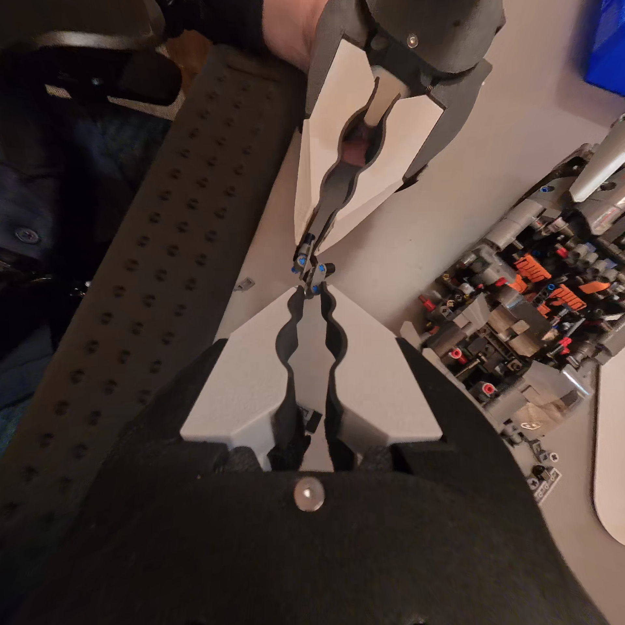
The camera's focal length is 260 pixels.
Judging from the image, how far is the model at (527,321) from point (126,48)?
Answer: 31.4 cm
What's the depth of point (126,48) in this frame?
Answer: 15.7 cm
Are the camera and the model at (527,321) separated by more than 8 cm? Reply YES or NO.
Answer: YES
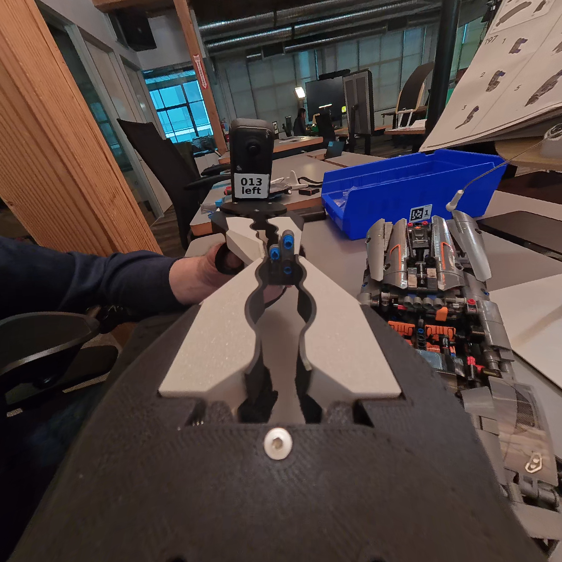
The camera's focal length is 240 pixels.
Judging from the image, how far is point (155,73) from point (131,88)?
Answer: 126.7 cm
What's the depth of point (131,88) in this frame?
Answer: 399.6 cm
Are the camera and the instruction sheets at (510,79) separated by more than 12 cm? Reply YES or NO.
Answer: YES
